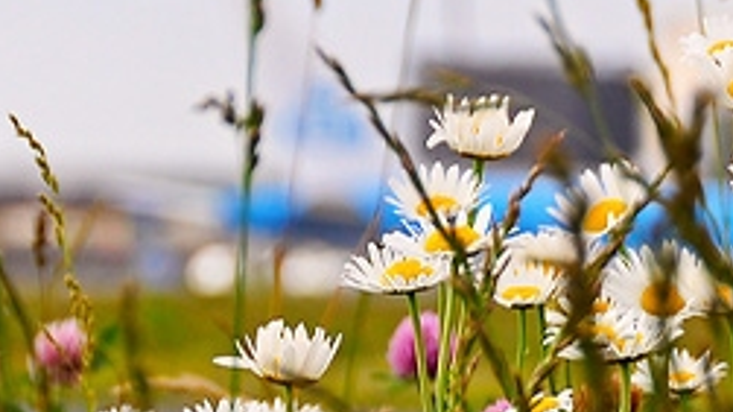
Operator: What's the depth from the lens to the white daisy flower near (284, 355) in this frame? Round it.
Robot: 5 ft
